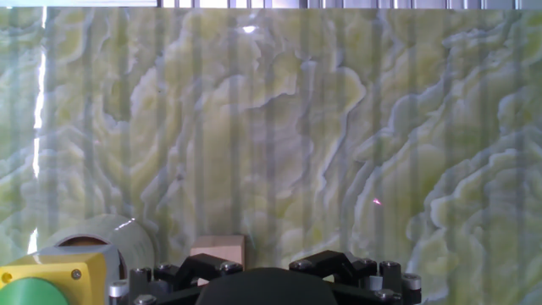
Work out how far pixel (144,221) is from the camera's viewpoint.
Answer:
16.8in
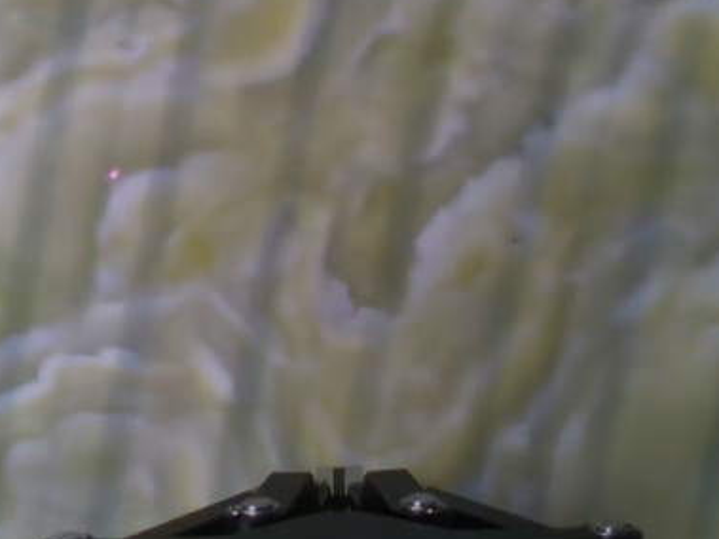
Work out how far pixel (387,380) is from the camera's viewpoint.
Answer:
11.4in
